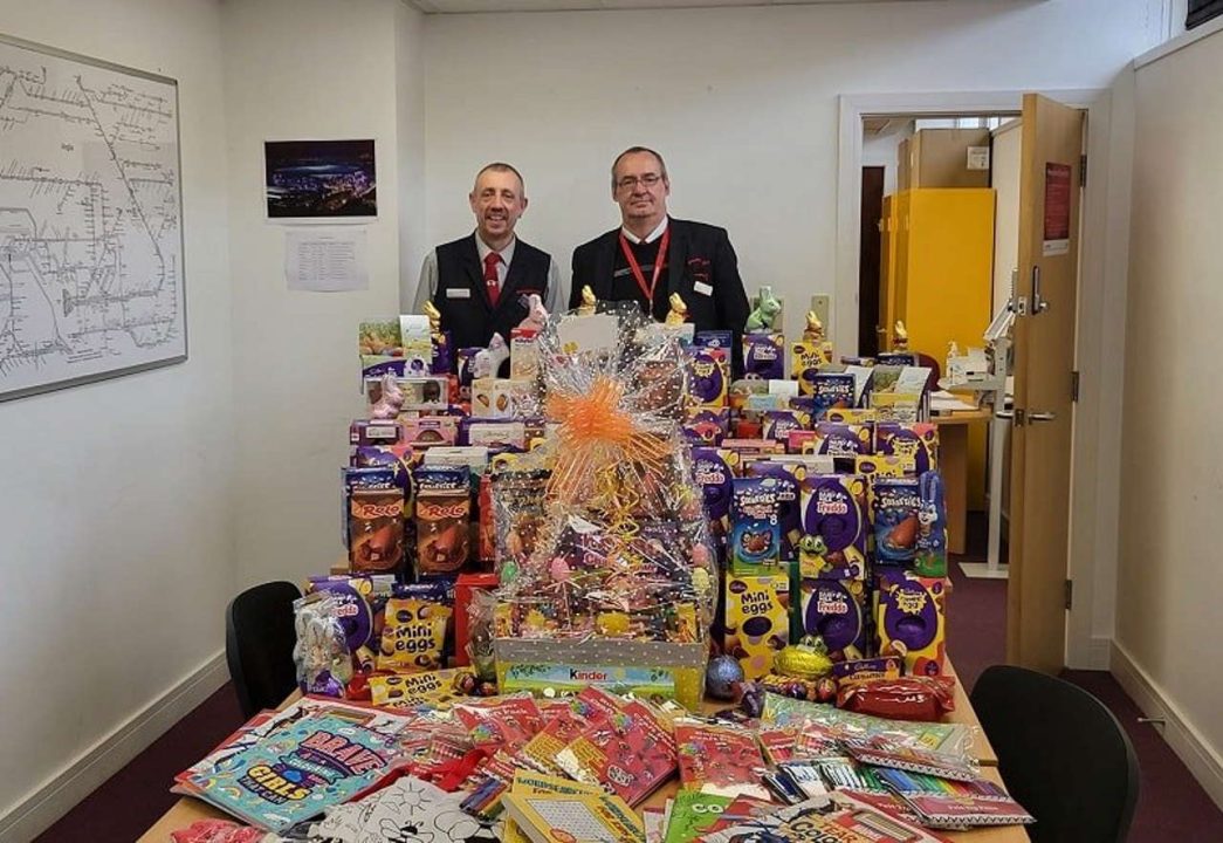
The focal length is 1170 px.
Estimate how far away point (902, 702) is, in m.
2.05
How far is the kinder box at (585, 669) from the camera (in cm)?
203.5
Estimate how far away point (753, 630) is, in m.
2.19
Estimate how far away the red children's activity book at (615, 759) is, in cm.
181.7
